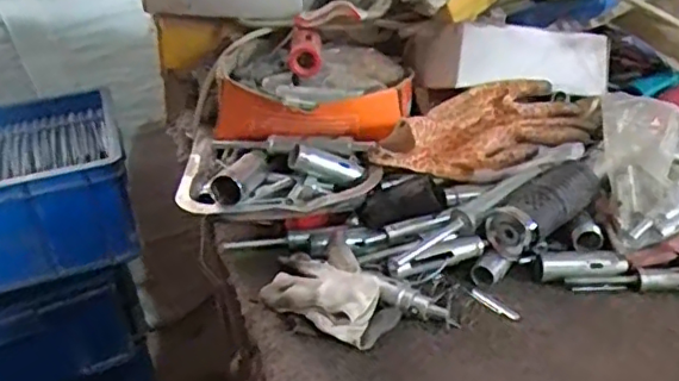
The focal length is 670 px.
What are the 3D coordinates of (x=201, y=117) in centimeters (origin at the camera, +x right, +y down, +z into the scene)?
(-14.7, -7.8, 71.1)

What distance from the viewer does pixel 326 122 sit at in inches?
23.45

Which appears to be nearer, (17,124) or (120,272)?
(120,272)

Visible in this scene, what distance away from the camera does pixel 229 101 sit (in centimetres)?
63.8

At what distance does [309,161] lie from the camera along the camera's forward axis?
573 millimetres

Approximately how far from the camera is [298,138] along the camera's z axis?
1.956 ft

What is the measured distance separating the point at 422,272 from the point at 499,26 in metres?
0.258

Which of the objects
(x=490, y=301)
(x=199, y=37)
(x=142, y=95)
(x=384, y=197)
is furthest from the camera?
(x=142, y=95)

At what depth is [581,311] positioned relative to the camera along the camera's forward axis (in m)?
0.525

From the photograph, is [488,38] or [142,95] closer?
[488,38]

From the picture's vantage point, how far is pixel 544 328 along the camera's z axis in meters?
0.504

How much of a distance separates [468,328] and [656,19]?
0.370 meters

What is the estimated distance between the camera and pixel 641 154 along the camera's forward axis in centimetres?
59.7

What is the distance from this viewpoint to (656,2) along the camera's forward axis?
2.076 ft

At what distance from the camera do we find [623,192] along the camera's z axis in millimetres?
566

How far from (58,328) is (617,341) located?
66.2 cm

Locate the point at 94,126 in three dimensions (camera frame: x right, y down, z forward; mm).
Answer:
(-367, -96, 1000)

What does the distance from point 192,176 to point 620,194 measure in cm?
38.3

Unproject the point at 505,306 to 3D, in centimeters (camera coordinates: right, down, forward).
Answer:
(13.1, 9.1, 52.4)

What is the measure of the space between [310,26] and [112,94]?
0.508m

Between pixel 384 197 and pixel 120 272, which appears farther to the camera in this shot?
pixel 120 272

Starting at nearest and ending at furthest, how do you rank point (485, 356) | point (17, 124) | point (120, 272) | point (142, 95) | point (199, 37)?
point (485, 356) → point (199, 37) → point (120, 272) → point (17, 124) → point (142, 95)

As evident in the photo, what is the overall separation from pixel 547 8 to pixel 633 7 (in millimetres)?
89
